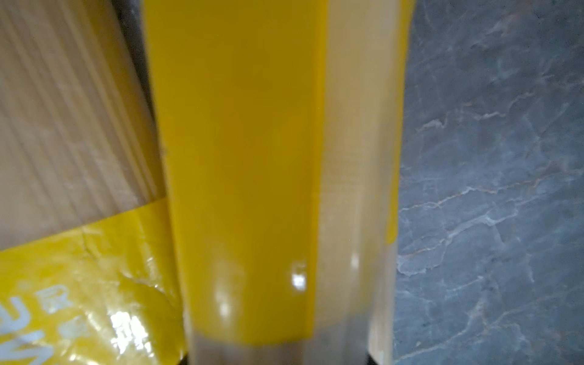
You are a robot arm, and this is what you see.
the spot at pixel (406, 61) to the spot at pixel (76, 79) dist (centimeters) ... 13.4
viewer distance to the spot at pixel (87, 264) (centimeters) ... 7.5
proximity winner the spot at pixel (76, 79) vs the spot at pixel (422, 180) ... spot at pixel (76, 79)
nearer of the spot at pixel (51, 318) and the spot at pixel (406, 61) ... spot at pixel (51, 318)
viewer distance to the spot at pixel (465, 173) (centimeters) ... 11.3
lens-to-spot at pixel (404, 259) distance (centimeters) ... 12.1
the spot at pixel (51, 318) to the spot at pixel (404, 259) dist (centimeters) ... 16.5
